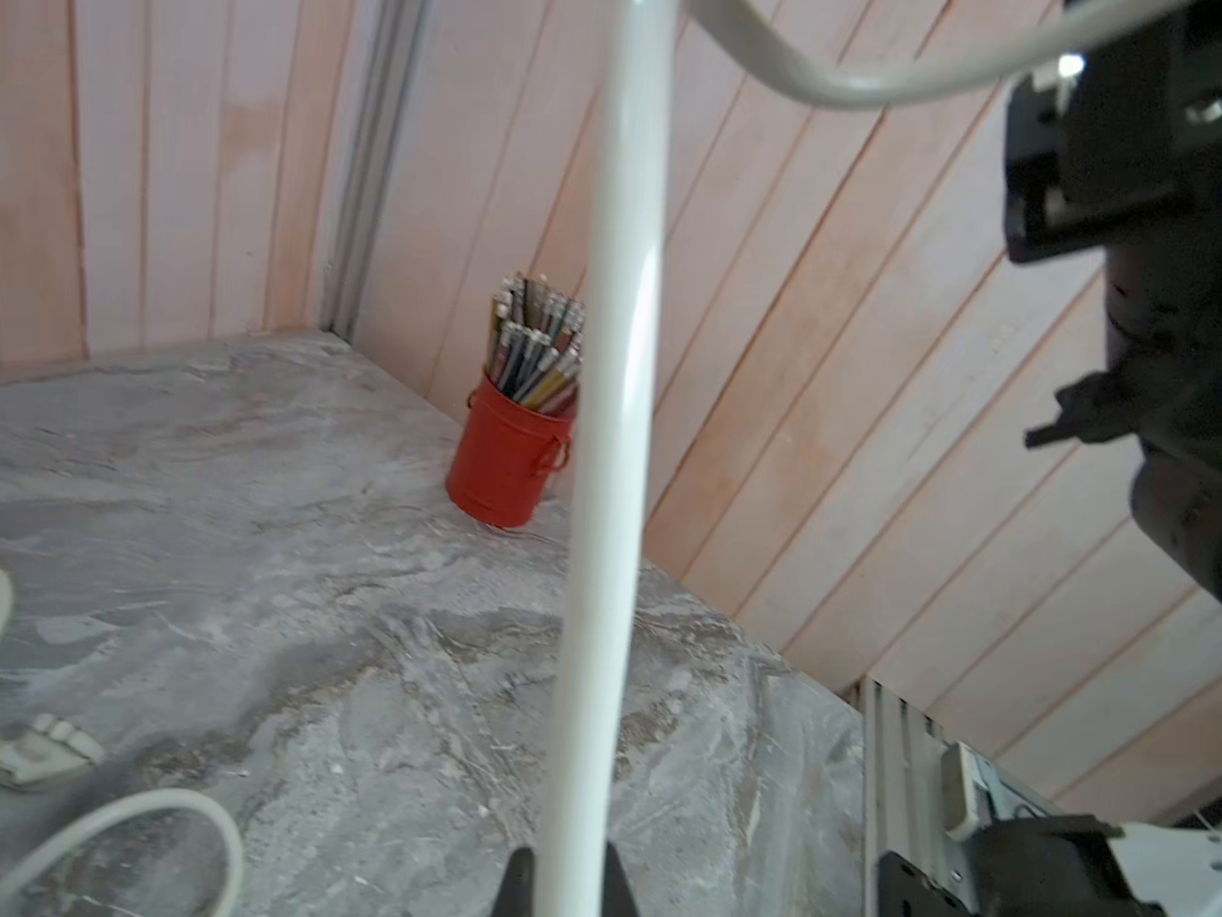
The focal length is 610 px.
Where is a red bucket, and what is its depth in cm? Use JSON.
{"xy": [511, 451], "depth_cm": 52.5}
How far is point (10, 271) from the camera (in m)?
0.444
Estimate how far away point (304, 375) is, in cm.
61.3
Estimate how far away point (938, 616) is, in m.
0.609
